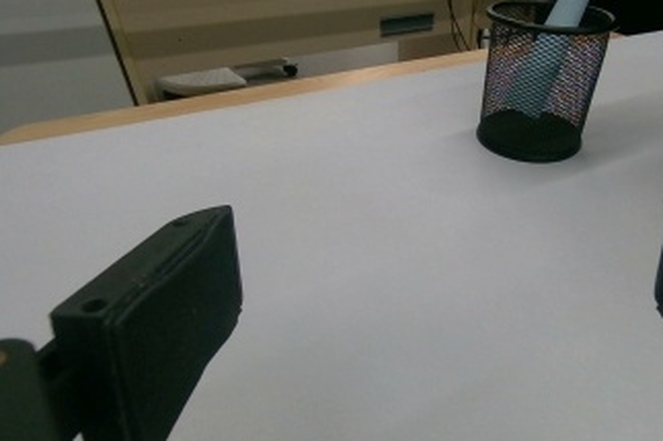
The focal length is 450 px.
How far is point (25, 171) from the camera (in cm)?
32.1
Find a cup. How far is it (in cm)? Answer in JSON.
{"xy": [542, 58], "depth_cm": 29.4}
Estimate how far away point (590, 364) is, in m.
0.191
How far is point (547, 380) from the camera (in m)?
0.185
